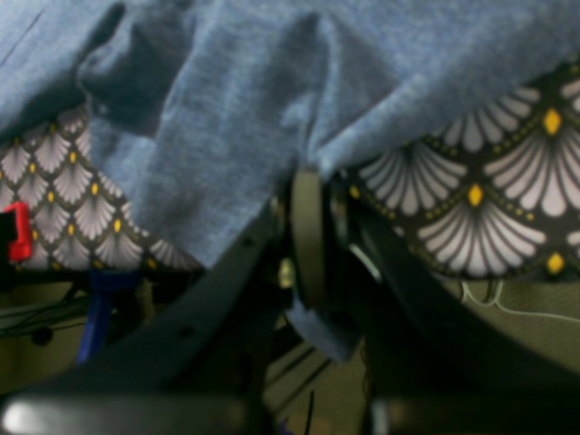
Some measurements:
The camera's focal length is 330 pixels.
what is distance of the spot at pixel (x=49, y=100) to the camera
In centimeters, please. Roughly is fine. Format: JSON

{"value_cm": 19}

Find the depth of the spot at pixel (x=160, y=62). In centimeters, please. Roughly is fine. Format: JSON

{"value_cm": 15}

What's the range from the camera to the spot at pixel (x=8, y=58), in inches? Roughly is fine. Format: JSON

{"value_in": 8}

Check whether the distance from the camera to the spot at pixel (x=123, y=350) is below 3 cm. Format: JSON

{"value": false}

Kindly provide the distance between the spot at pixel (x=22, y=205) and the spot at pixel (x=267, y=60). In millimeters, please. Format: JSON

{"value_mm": 174}

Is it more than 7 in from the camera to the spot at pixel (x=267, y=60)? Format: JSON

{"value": false}

